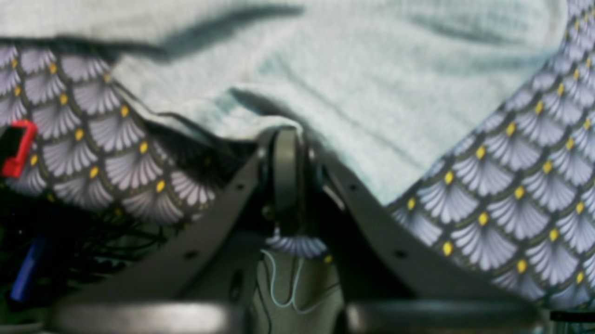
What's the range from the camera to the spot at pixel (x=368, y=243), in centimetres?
6.1 cm
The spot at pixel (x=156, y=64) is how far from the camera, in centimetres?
15.8 cm
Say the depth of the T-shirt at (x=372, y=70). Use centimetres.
16.4 cm
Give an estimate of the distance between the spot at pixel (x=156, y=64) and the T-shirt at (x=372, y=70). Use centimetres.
13.6 cm
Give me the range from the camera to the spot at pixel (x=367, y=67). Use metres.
0.165 m
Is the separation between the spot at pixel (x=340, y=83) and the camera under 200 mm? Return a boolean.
true
